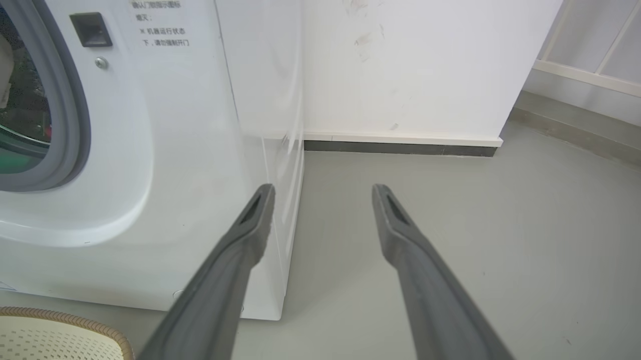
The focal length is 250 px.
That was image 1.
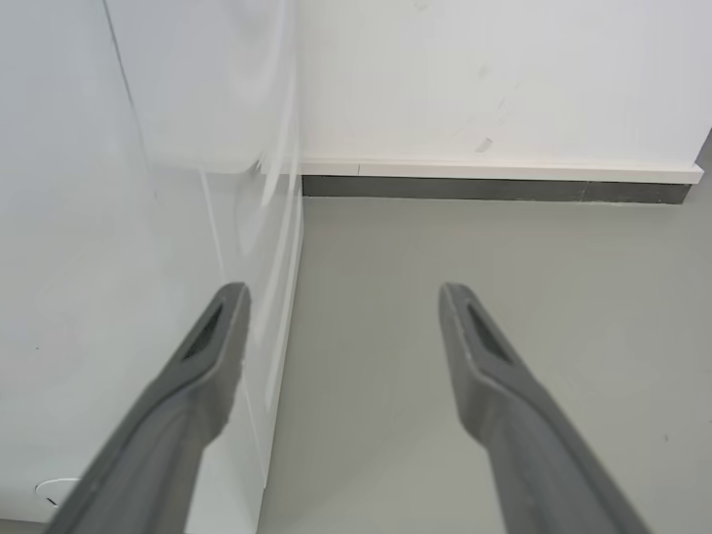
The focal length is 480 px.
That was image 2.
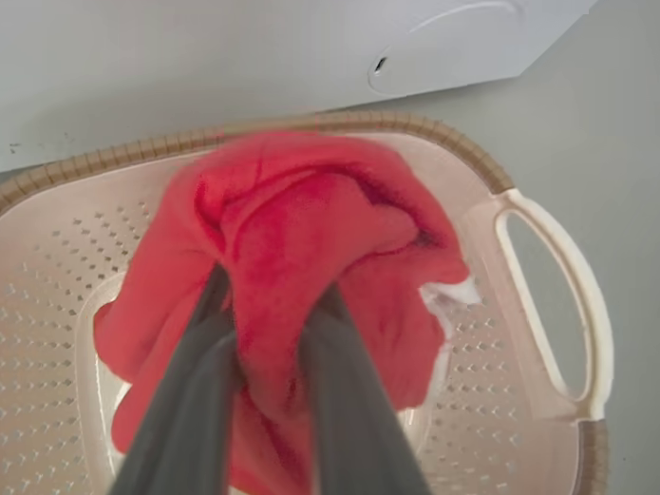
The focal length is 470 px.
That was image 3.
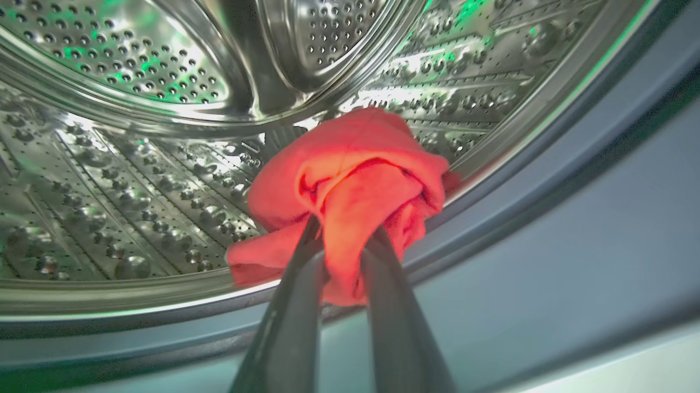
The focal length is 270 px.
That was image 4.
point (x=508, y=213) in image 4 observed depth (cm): 14
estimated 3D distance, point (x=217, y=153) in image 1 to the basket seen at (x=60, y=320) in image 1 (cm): 37
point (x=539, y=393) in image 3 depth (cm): 26
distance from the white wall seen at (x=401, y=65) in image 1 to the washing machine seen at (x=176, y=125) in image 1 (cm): 69
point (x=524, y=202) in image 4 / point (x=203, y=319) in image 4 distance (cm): 18
